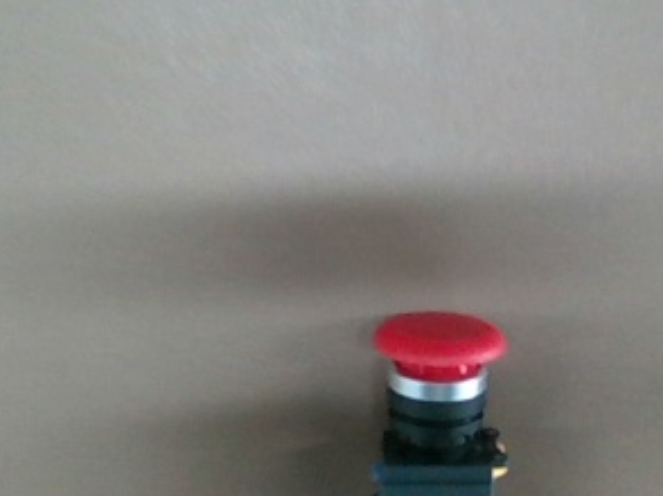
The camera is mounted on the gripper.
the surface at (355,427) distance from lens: 0.280 m.
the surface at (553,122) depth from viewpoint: 0.262 m.
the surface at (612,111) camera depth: 0.261 m.
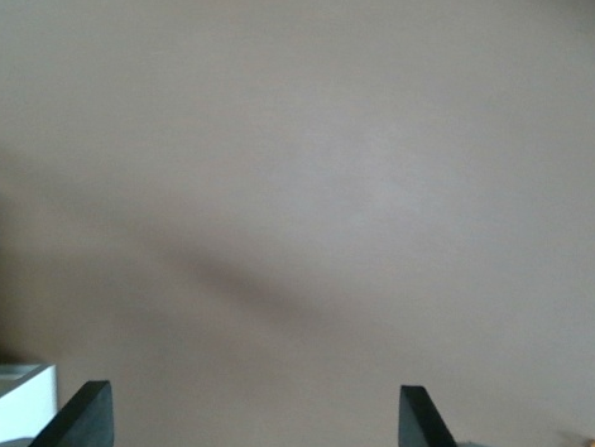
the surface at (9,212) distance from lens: 0.486 m.
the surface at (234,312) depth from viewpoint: 0.488 m.
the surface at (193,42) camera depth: 0.474 m.
